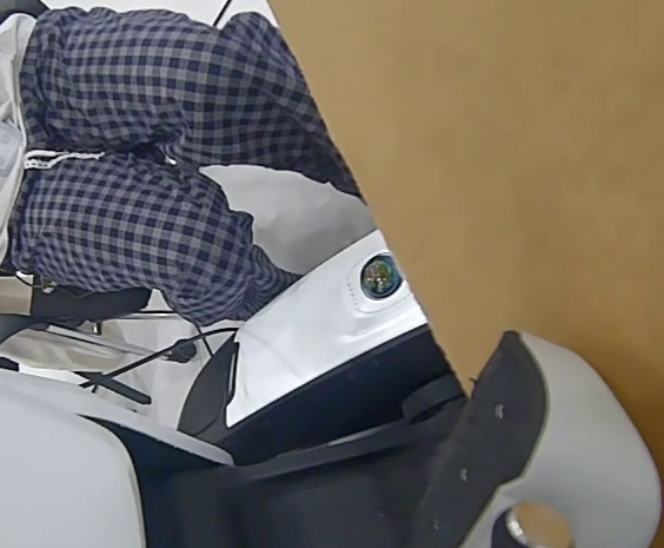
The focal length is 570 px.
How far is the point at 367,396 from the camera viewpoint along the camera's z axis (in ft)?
2.211

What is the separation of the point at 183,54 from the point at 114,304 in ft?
1.218

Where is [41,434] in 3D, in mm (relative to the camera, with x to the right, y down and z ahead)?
(-153, 84, 268)

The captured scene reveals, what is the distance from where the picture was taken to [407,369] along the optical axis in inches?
25.40

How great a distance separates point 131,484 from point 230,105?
0.523 metres

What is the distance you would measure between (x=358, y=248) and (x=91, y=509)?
435mm

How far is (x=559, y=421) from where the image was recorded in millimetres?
84

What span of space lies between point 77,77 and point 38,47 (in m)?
0.091

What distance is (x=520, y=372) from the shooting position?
95mm

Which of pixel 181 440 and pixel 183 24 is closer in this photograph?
pixel 181 440

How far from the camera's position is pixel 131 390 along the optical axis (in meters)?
1.401

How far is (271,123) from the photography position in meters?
0.740

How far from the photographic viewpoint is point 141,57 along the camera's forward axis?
69.9 centimetres

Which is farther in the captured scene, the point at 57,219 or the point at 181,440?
the point at 57,219

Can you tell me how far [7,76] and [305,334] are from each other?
55.8 cm

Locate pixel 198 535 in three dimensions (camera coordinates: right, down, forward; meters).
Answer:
(-0.131, 0.259, 0.520)

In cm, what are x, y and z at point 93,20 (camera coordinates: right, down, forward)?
(-32.1, -34.5, 74.5)

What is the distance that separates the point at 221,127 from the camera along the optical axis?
72.5cm

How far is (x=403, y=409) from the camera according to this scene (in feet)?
2.297

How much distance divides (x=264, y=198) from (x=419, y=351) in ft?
2.225
